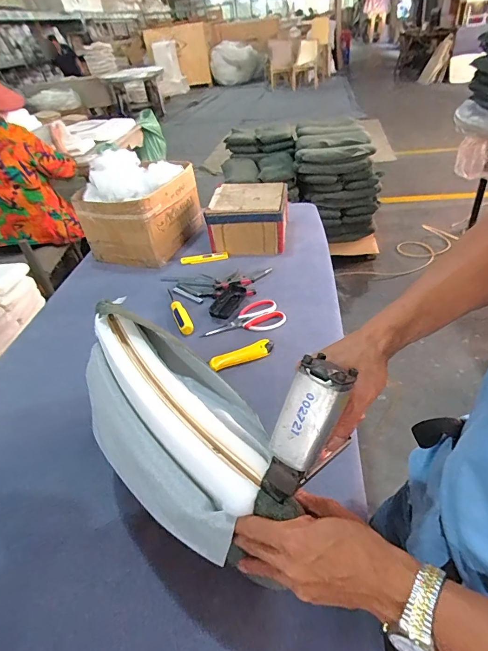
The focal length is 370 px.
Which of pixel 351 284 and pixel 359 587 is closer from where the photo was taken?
pixel 359 587

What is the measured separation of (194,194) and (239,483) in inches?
39.68

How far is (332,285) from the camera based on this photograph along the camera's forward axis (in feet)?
3.128

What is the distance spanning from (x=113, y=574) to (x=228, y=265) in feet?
2.522

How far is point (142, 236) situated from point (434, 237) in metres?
2.307

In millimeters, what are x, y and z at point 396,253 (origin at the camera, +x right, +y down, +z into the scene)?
(997, -474, 2448)

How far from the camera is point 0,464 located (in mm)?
620

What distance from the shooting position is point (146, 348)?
0.484 meters

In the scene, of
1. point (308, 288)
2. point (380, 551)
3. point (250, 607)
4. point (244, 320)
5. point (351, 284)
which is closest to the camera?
point (380, 551)

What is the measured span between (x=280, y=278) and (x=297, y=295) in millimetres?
87

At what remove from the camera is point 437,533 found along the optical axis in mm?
389

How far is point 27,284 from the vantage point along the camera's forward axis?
62.33 inches

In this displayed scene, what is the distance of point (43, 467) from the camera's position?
0.613 m

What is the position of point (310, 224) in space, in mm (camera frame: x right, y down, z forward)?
(206, -314, 1165)

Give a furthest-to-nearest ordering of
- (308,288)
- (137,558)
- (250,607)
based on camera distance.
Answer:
(308,288)
(137,558)
(250,607)

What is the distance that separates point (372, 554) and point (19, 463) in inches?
22.88

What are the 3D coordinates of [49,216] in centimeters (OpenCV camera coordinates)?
(-105.0, -58.6, 204.4)

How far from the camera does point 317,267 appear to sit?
3.339 feet

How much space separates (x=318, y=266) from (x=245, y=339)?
349mm

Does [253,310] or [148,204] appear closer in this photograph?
[253,310]

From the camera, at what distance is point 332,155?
7.234 ft

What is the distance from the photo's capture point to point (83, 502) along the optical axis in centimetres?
56.2

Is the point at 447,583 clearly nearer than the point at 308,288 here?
Yes
